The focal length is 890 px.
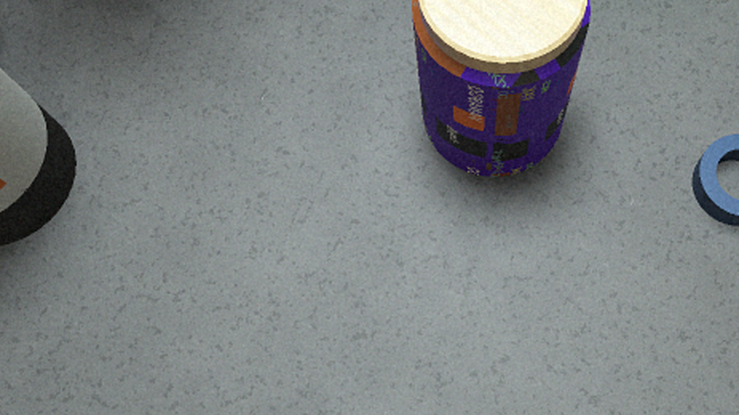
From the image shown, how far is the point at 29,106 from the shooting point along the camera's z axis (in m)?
0.505

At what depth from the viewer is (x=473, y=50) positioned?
1.281 feet

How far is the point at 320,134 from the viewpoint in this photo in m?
0.548

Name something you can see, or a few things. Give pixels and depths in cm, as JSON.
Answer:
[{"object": "jar", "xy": [498, 42], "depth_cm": 39.1}]

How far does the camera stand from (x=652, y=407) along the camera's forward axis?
0.479 m

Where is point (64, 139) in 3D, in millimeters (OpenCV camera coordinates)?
(-175, -40, 547)

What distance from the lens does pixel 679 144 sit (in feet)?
1.715

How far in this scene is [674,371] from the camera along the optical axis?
483 millimetres

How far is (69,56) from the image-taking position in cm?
58.0

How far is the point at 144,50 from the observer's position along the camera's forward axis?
577mm
